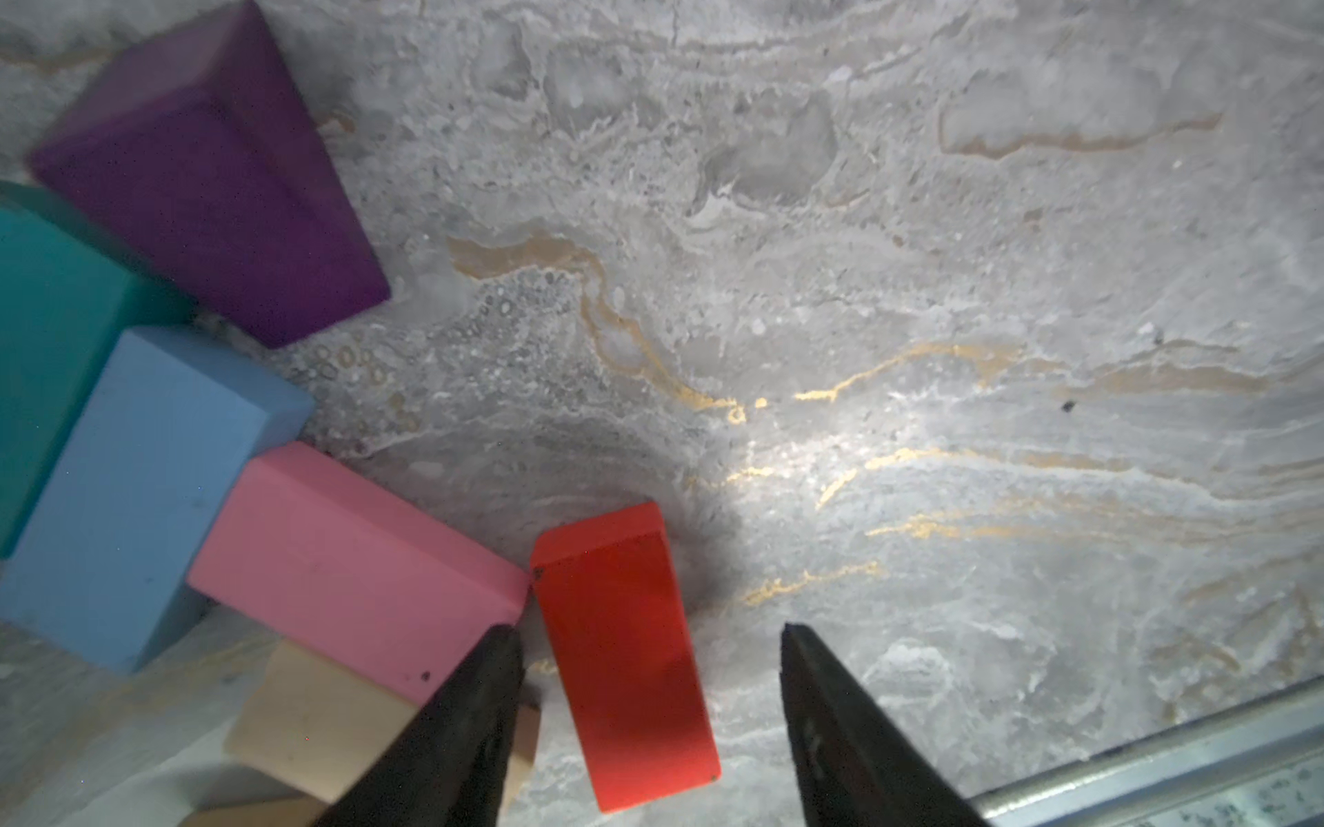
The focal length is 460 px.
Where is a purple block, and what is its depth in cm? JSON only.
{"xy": [214, 171], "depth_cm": 7.4}
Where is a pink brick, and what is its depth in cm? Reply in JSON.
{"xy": [359, 573], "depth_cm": 9.5}
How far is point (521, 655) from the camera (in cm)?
9.5
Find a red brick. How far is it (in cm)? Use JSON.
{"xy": [623, 659], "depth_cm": 10.1}
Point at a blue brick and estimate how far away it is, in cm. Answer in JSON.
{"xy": [143, 486], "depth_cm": 8.8}
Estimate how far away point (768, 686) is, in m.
0.123
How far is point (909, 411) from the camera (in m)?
0.113
